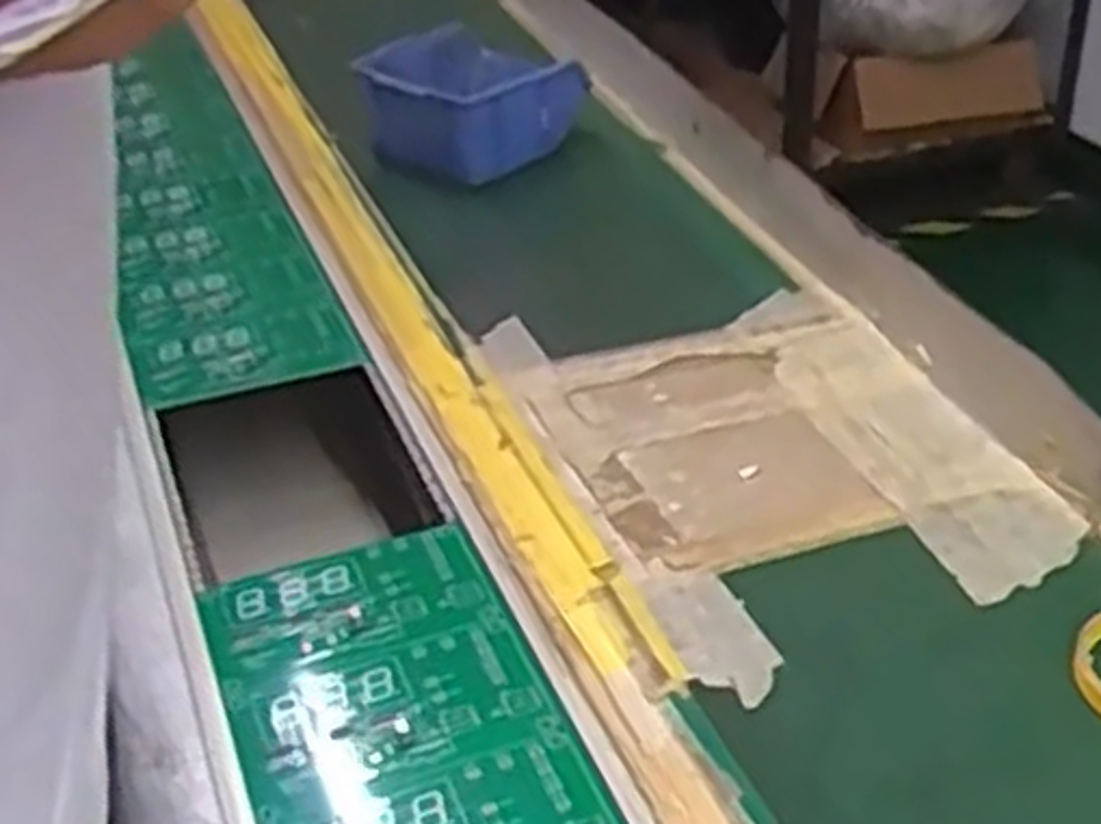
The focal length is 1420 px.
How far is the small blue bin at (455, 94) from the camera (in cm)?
115.6
